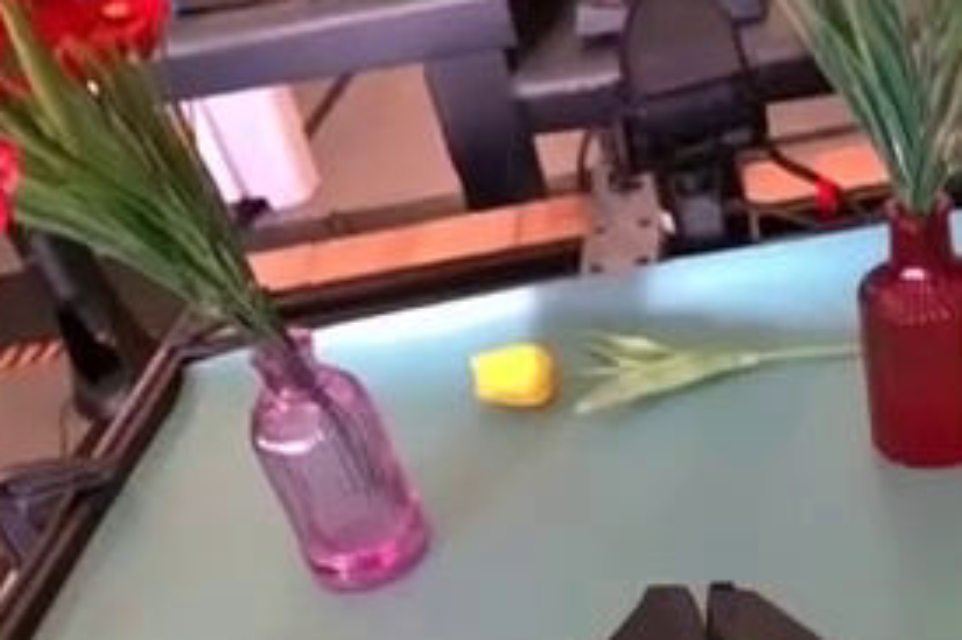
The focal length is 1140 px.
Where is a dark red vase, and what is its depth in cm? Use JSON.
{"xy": [921, 299], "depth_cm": 49.7}
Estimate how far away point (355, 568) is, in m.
0.544
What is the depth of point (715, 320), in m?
0.671
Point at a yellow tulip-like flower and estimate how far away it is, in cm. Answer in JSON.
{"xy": [515, 375], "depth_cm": 64.0}
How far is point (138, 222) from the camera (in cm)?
43.2
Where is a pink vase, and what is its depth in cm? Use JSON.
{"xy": [330, 463], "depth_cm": 51.5}
